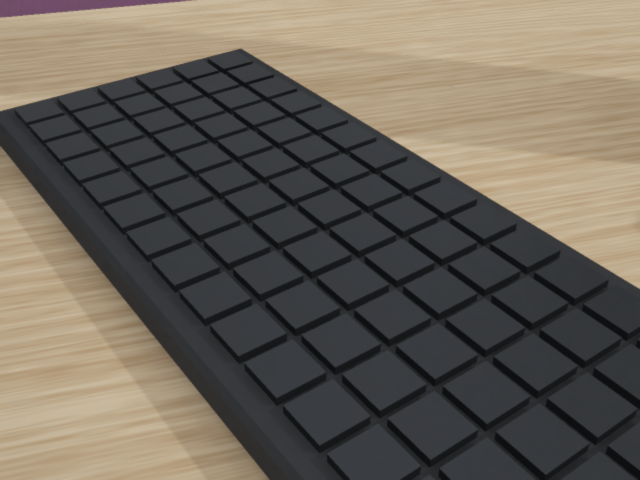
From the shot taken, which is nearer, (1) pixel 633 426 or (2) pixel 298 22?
(1) pixel 633 426

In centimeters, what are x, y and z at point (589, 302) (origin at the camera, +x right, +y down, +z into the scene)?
(8.1, 1.9, 23.5)

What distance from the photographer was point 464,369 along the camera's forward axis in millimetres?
216

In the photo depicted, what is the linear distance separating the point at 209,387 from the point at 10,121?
0.18 meters

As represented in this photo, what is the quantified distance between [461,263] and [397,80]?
0.584ft

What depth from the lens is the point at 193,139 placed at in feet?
1.04

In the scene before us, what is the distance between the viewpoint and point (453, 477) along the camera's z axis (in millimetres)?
183

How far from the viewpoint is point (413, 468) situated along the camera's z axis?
0.608ft

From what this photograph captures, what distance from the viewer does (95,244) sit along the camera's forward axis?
0.27 metres

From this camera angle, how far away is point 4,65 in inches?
16.46

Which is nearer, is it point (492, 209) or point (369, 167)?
point (492, 209)

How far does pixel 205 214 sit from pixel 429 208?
79mm

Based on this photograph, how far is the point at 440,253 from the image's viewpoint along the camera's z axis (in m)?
0.26

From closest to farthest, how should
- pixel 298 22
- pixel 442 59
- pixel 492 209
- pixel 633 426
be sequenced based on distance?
pixel 633 426 → pixel 492 209 → pixel 442 59 → pixel 298 22

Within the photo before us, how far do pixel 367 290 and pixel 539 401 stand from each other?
0.06 metres

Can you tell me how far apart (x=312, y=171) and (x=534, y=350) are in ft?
0.39

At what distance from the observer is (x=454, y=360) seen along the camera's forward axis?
0.705 ft

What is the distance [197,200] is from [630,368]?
15.2 cm

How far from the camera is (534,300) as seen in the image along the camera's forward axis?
0.773 ft

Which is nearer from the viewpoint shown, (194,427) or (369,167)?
(194,427)

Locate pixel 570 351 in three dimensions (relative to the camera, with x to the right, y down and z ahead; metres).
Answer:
(0.070, 0.031, 0.218)

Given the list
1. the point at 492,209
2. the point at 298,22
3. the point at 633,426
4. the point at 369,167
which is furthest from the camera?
the point at 298,22

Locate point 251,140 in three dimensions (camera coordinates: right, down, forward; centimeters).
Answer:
(-2.8, -4.0, 31.6)
